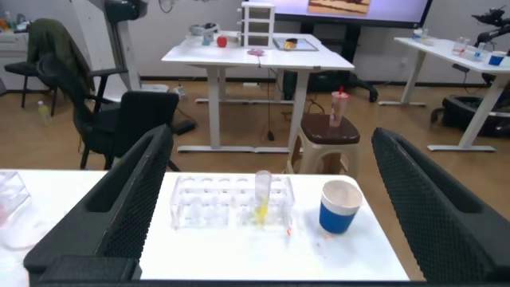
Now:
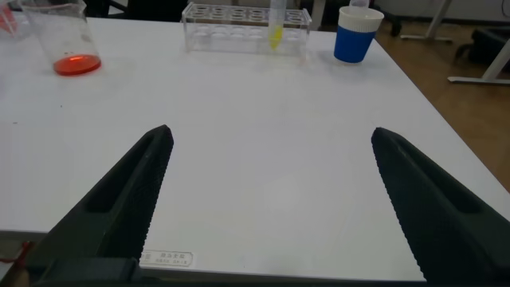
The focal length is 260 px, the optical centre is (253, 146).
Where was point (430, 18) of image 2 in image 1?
[402, 83]
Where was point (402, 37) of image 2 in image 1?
[379, 103]
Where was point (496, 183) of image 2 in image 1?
out of view
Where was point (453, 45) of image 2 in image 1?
[426, 108]
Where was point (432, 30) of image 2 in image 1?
[406, 97]
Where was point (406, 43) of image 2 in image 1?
[384, 108]
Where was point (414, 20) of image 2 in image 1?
[388, 84]
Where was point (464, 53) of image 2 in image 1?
[438, 119]
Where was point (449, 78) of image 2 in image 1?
[429, 147]
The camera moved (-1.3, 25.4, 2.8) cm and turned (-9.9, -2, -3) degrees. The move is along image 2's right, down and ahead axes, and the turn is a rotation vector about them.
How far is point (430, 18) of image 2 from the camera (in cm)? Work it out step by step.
In image 1: (402, 83)
Lens distortion: small
Without the rotation = (402, 83) rotated by (9.9, 2, 3) degrees = (428, 40)
Disparity in y = 40 - 18 = 22 px
Pixels from centre = 40 - 146 = -106 px
Depth = (focal length * move down - pixels from centre * move ahead) / disparity = (260 * 25.4 - (-106) * 2.8) / 22 = (6604 - (-296.8)) / 22 = 6900.8 / 22 = 313.7 cm
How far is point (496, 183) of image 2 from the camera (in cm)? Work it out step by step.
In image 1: out of view, so can't triangulate
Estimated depth: about 30.1 cm
